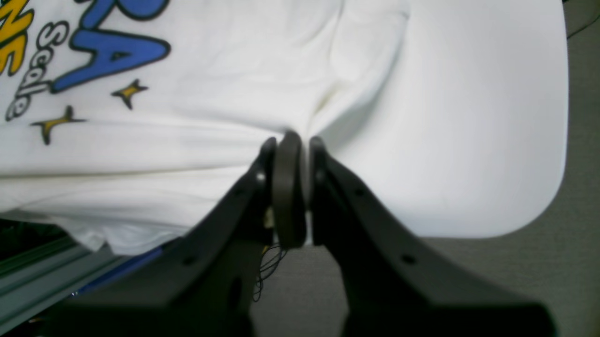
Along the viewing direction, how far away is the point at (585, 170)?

around 79.1 centimeters

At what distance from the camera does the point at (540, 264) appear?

around 84.6 centimeters

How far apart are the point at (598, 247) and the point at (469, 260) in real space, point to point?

around 39.6 centimeters

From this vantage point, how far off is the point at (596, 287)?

around 82.8 centimeters

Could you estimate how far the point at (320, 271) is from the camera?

around 95.2 centimeters

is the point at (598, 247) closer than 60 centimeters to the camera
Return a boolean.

false

